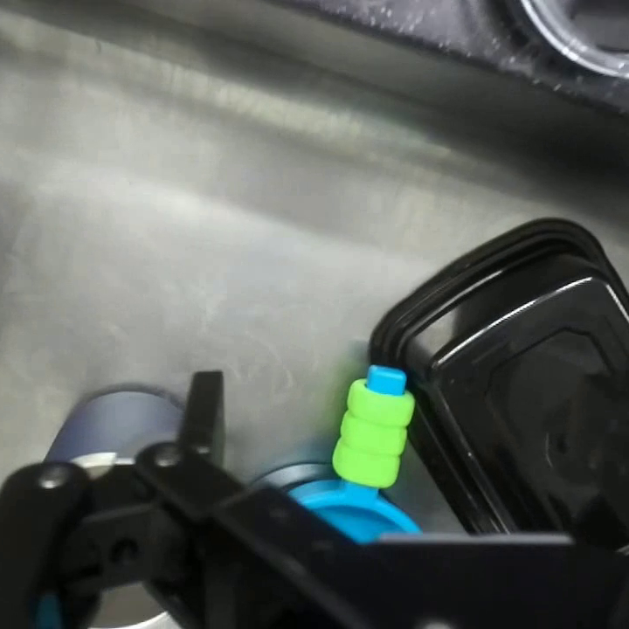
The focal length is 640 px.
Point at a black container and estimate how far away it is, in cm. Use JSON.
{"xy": [517, 339], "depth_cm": 33.0}
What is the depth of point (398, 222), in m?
0.356
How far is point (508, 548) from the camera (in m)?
0.095
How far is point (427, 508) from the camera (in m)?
0.402
